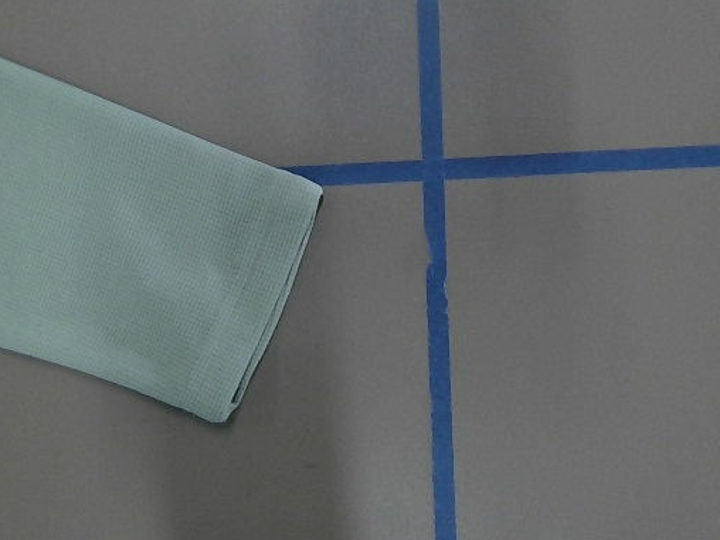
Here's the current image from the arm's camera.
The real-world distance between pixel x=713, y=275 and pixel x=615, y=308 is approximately 4.7 cm.
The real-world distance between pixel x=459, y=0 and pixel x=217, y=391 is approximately 21.7 cm.
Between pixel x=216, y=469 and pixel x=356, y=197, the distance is 14.8 cm.
